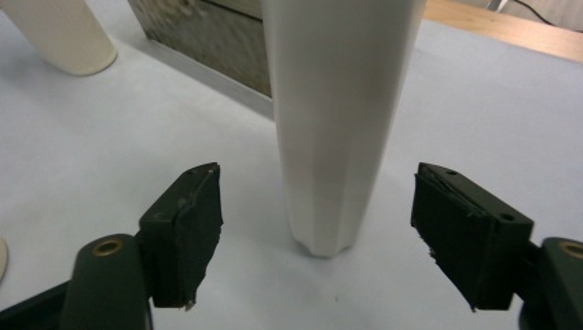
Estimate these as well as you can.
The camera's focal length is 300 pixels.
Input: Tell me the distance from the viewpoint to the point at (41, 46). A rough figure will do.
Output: 29 centimetres
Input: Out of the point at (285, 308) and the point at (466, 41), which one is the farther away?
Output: the point at (466, 41)
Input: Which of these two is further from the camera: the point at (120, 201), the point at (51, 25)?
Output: the point at (51, 25)
